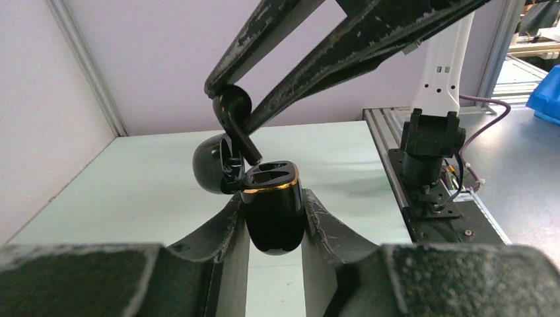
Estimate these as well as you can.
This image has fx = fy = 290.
Is the spot at <109, 208> farther from the camera than the spot at <199, 85>, or is it the other way around? Return JSON.
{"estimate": "spot at <199, 85>"}
At which pixel can you see the black charging case, and how far away, in cm? Return JSON.
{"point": [272, 214], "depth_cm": 11.2}
The spot at <454, 109> is how far from the camera in cm? Return JSON.
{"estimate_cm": 41.5}
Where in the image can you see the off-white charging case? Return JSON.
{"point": null}
